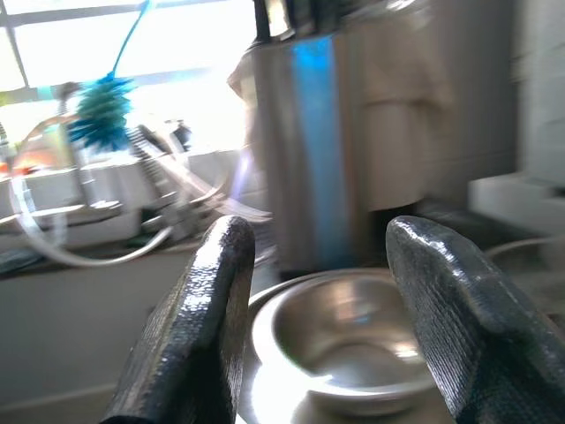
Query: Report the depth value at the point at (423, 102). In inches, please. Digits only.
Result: 17.3
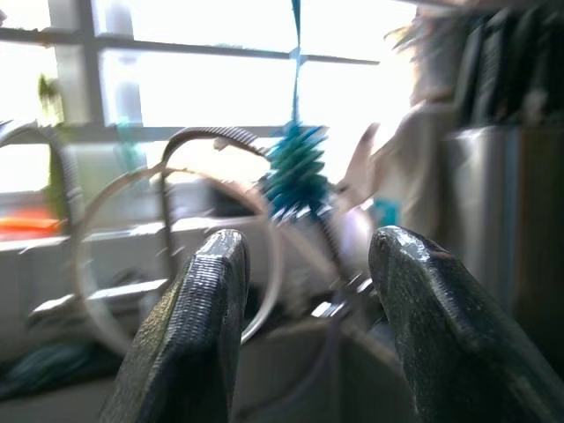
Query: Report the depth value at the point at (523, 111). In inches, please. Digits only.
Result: 14.6
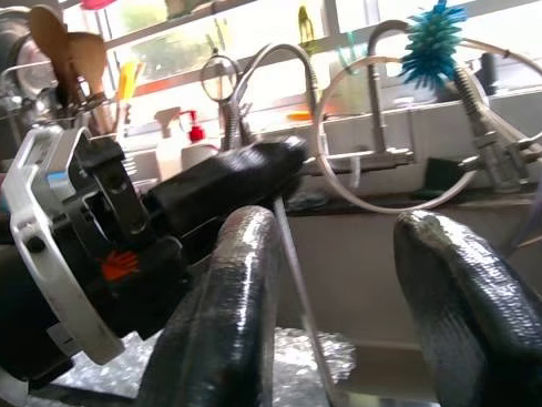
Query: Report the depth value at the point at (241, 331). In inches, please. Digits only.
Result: 2.4
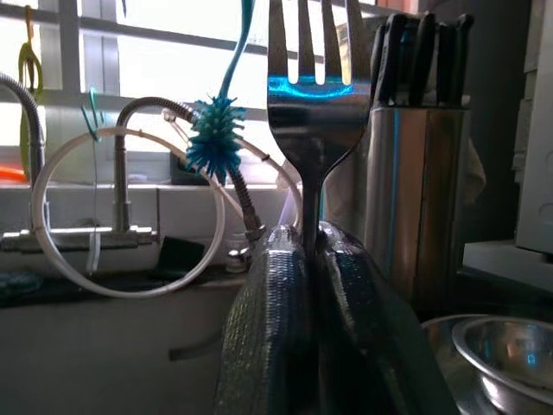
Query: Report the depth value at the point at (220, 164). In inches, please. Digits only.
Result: 14.0
